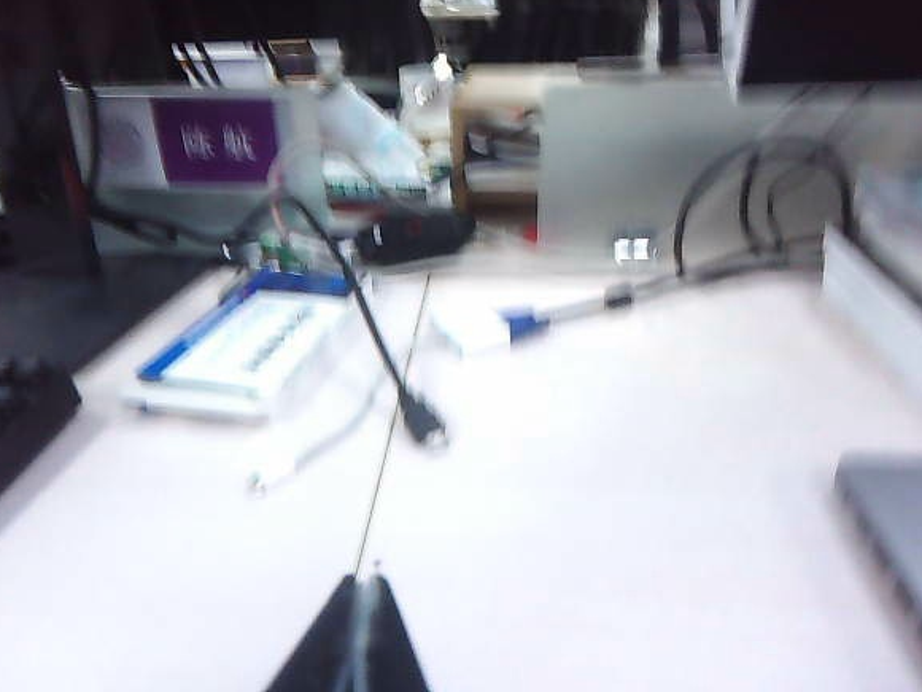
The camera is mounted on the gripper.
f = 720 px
Measure the sideways offset of the gray laptop at (x=895, y=520) from the jaws.
Answer: right 8.5 in
How far ahead along the tool axis is the gray laptop at (x=895, y=520) from the TCP?
Answer: 7.0 in
